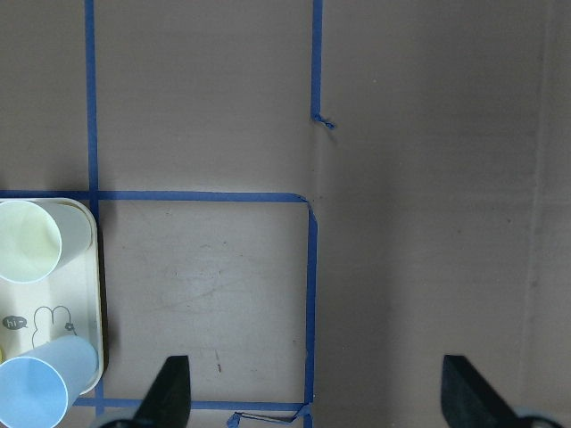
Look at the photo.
State the up/down offset of the light blue IKEA cup at column 42, row 381 from the gripper's pointing line in the gripper's own frame.
Options: up by 6.0 inches | down by 6.0 inches

down by 6.0 inches

Given the gripper's current pointing direction, how far ahead of the fingertips is the light blue IKEA cup at column 42, row 381?
Options: 20.4 inches | 10.4 inches

10.4 inches

Left of the end effector or right of it, where's the light blue IKEA cup at column 42, row 381?
Options: right | left

left

